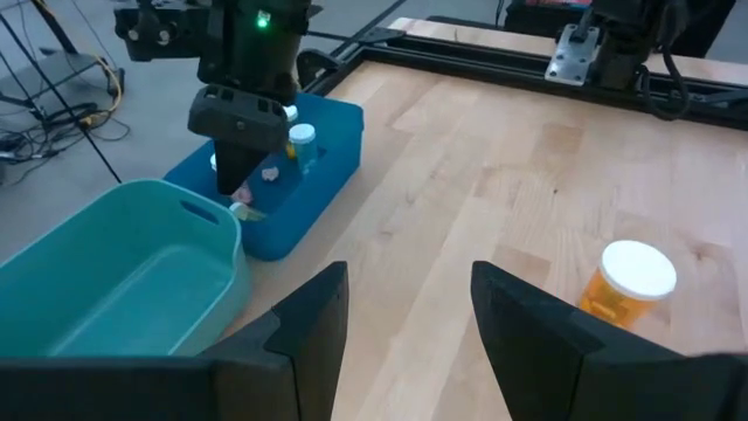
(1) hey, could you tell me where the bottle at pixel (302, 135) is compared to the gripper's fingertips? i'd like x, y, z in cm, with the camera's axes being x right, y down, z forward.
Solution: (-8.6, -10.0, 27.7)
